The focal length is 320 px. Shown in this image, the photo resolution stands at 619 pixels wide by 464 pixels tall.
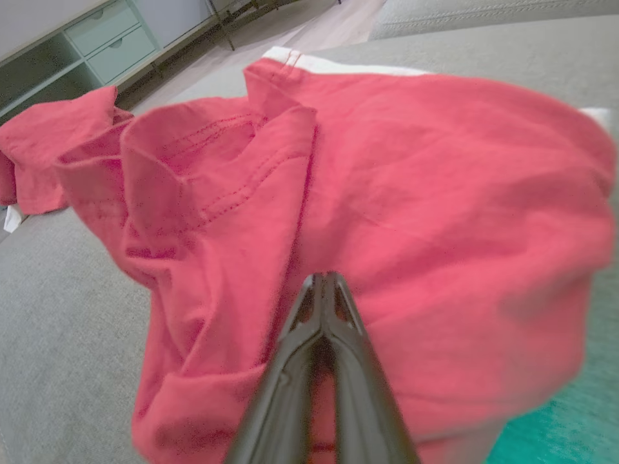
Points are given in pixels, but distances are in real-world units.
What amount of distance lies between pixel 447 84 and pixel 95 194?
136 millimetres

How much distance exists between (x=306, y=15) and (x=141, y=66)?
1069mm

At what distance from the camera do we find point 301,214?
113 millimetres

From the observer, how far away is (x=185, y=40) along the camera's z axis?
2.201 metres

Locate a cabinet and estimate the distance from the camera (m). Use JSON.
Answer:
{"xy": [69, 57], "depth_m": 1.746}

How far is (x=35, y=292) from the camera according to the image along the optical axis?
248 millimetres

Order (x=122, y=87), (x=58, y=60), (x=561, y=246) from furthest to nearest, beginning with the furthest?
1. (x=122, y=87)
2. (x=58, y=60)
3. (x=561, y=246)

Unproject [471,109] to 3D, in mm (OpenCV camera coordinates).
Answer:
(56, -42, 109)

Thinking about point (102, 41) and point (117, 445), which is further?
point (102, 41)

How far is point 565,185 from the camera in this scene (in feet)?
0.280

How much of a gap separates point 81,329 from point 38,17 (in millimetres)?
2392

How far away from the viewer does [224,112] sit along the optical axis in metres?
0.148

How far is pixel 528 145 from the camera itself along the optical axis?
0.319 ft

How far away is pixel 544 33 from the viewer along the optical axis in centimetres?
22.5

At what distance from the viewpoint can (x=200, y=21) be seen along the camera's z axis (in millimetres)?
2265

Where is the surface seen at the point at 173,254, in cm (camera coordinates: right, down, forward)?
(-4.8, 0.8, 11.4)

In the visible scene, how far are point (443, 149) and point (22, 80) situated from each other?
2239 mm

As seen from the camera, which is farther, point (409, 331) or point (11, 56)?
point (11, 56)
